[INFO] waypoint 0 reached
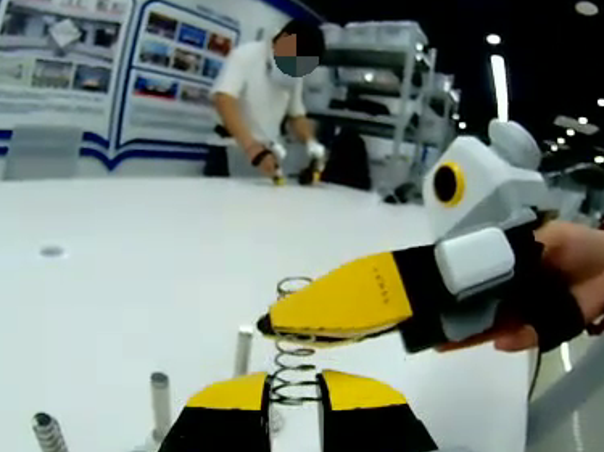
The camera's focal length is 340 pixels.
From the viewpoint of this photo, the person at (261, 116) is 154.6 centimetres away.
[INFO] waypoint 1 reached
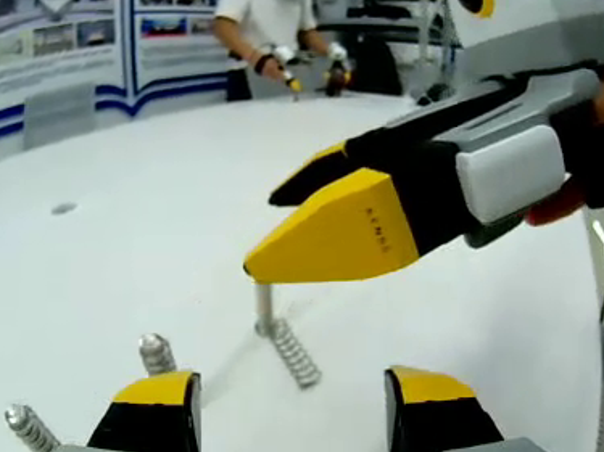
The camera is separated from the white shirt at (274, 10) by 129.2 centimetres.
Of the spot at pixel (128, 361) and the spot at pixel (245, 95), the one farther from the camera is the spot at pixel (245, 95).
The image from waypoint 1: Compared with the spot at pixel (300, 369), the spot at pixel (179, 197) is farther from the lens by 23.9 centimetres.
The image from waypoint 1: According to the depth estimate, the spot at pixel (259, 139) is 72.3 centimetres from the camera.
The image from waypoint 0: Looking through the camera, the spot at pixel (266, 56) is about 144.5 centimetres away.
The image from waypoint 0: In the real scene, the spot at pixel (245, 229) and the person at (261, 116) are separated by 97.0 centimetres, point to point.
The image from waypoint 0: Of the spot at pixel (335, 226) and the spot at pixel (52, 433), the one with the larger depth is the spot at pixel (335, 226).
